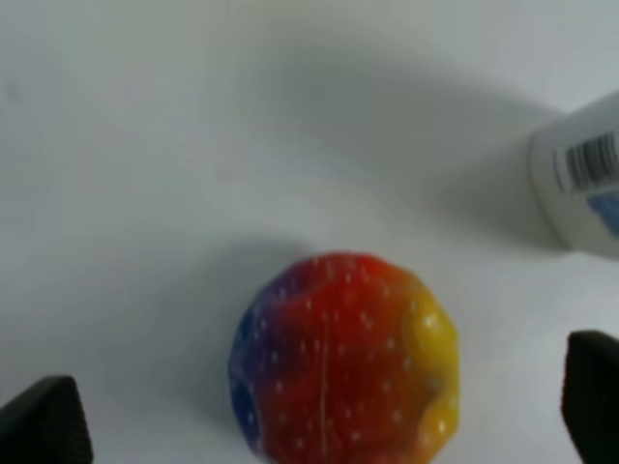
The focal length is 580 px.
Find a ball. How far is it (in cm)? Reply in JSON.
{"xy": [342, 360], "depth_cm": 13.6}
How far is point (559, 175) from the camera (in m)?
0.200
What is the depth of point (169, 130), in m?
0.196
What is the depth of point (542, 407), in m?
0.207
